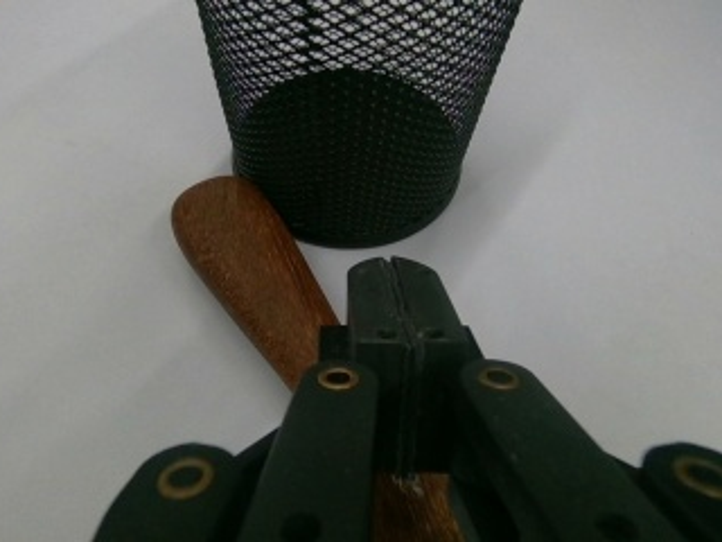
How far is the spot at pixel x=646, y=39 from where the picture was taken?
23.3 cm.
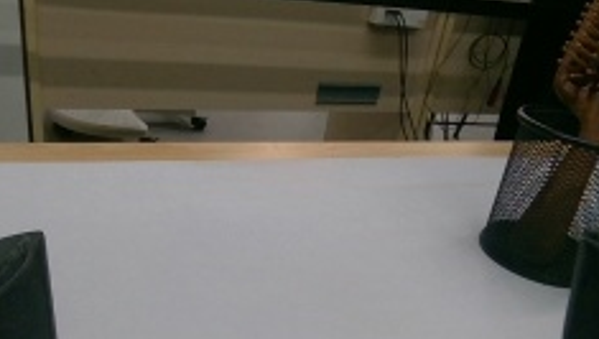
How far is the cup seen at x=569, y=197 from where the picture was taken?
35.7 cm.
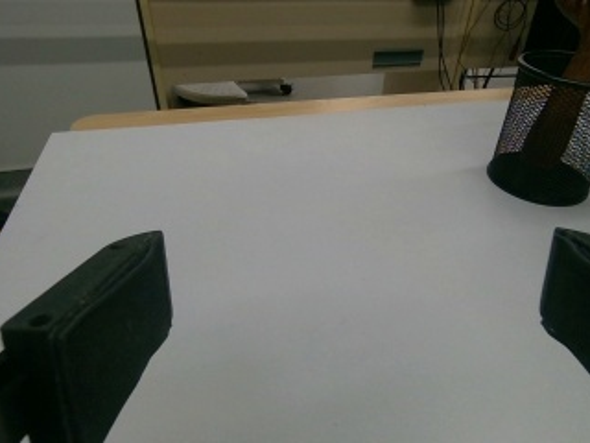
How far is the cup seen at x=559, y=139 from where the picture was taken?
28.4 cm.
